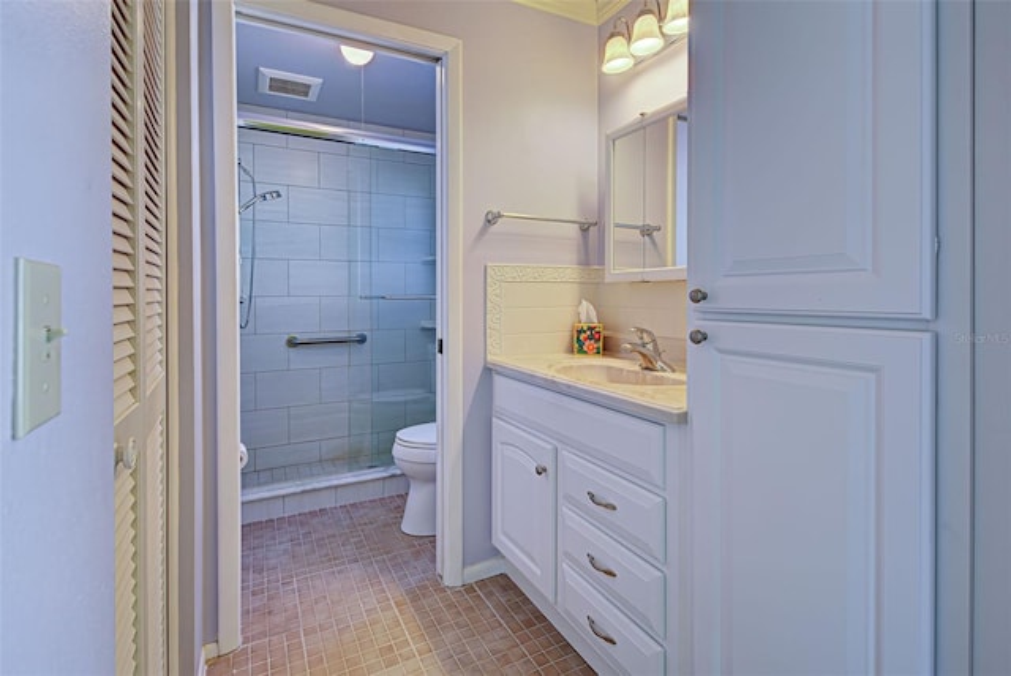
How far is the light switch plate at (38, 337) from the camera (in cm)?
33.6
